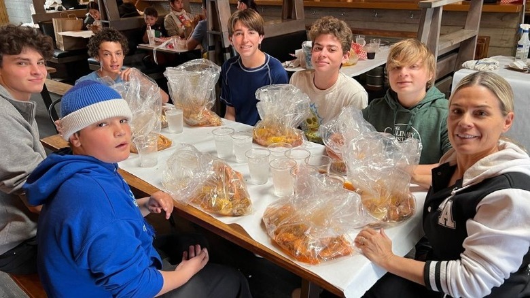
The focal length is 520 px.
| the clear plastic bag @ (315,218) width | 0.3 m |
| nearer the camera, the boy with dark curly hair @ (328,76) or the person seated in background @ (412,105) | the person seated in background |
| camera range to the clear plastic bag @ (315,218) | 1.5 m |
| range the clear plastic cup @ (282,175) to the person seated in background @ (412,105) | 0.7 m |
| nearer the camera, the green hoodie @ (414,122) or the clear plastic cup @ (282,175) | the clear plastic cup |
